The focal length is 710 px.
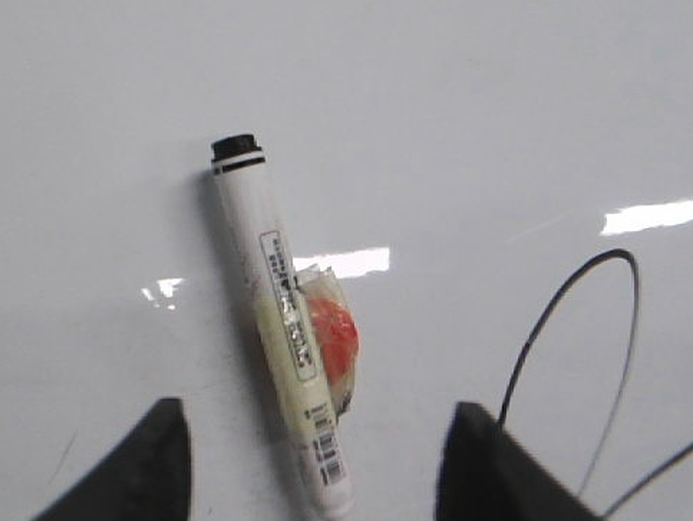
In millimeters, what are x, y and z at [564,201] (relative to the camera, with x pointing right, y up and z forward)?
(78, 21, 258)

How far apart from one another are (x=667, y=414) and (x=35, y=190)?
238 mm

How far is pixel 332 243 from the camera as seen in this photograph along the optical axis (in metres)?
0.230

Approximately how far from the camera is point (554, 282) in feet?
0.848

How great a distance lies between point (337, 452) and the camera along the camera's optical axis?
0.212 meters

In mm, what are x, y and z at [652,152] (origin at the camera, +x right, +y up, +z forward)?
(114, 40, 270)

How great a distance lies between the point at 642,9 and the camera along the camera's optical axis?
0.265m

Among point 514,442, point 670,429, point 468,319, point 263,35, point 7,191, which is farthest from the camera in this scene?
point 670,429

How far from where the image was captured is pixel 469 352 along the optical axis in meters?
0.248

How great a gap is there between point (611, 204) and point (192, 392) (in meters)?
0.164

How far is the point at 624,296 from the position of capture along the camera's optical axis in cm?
26.9

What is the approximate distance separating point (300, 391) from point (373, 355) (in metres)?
0.038

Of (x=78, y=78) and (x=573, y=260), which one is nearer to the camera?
(x=78, y=78)

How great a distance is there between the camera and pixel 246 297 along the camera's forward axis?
0.222 metres

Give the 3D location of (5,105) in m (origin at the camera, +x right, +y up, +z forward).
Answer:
(-0.095, 0.043, 0.195)

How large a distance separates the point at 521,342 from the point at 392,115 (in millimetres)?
93

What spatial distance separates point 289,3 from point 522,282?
124 millimetres

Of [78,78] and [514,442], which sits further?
[78,78]

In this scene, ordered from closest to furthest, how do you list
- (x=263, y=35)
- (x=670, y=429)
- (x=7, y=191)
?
(x=7, y=191) < (x=263, y=35) < (x=670, y=429)

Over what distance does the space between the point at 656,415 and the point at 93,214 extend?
216mm

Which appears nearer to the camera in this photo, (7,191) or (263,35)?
(7,191)

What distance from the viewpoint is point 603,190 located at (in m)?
0.264

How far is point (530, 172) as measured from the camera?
253 millimetres
